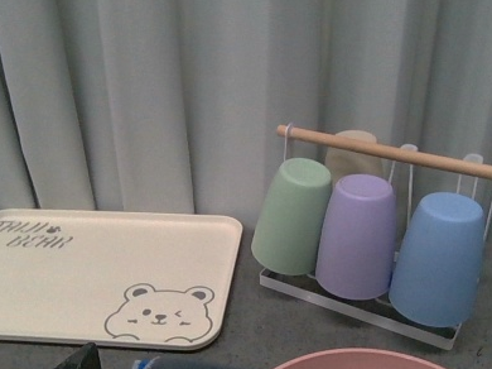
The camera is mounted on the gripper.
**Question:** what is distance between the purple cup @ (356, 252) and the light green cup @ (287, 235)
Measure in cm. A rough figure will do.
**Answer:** 8

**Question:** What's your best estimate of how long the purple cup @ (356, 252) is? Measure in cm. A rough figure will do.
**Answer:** 12

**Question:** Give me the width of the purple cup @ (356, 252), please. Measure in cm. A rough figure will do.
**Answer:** 7

